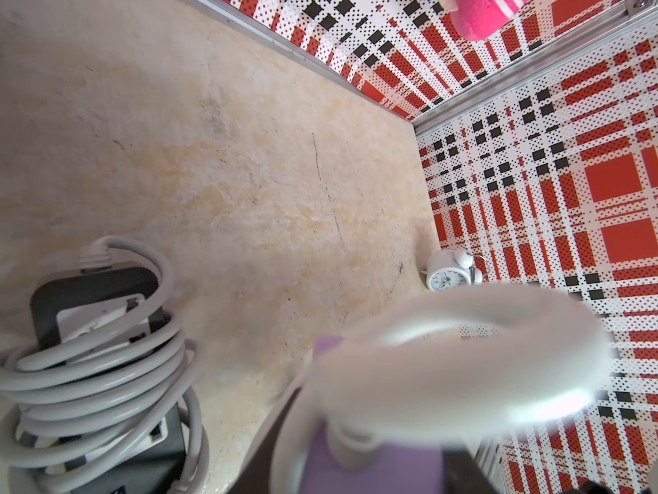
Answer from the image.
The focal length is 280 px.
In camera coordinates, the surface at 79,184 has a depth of 21.6 cm.
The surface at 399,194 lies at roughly 54.7 cm from the camera.
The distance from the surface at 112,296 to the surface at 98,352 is 2.7 cm.
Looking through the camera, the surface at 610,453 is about 50.6 cm away.
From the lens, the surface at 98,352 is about 15.9 cm away.
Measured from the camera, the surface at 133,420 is 15.8 cm away.
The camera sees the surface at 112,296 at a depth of 16.0 cm.
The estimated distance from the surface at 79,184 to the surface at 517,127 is 72.8 cm.
